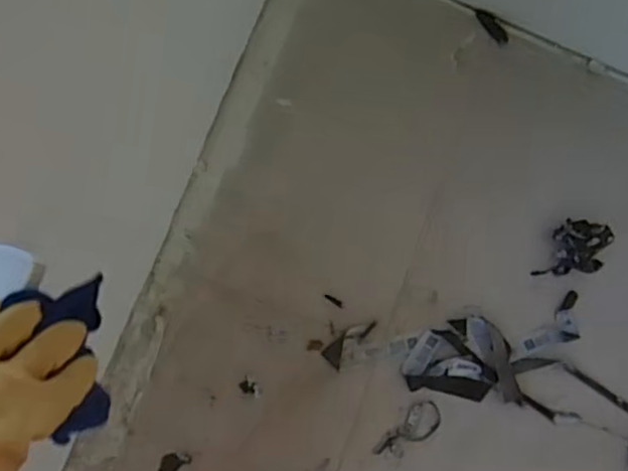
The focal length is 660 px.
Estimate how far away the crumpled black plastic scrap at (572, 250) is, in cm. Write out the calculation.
Opposite edges: (531, 275), (613, 231)
Actual size ≈ 15.1 cm
Apparent size = √((613 - 531)² + (275 - 231)²) = 93 px
Distance = focal length · actual size / apparent size = 660 · 15.1 / 93 = 107.2 cm
